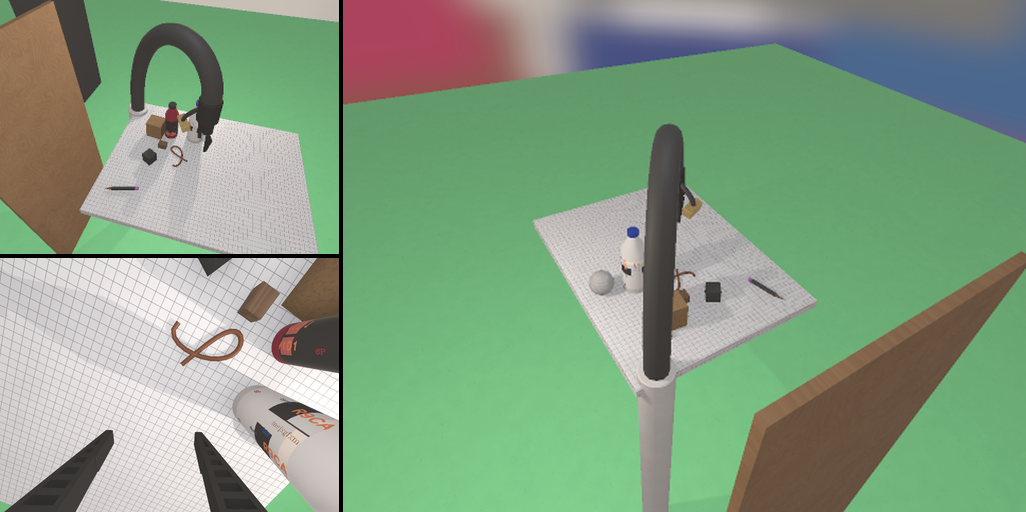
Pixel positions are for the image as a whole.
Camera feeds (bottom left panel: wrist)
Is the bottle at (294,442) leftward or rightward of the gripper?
Right
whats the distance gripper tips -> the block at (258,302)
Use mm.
About 185 mm
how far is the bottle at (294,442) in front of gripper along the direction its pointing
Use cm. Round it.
About 1 cm
